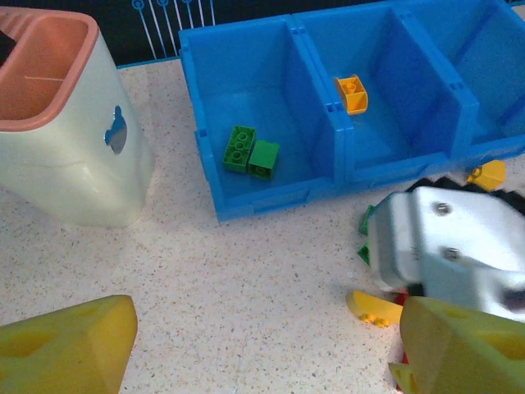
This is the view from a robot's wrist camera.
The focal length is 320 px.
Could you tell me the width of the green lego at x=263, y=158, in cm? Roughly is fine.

about 3 cm

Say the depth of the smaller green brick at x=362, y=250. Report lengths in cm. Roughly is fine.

about 39 cm

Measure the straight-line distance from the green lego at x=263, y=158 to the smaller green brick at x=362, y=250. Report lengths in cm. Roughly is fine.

about 17 cm

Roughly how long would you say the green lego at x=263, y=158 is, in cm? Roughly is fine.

about 5 cm

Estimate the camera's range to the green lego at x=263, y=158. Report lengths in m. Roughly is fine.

about 0.41 m

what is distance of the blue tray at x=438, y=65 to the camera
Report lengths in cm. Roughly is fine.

about 39 cm

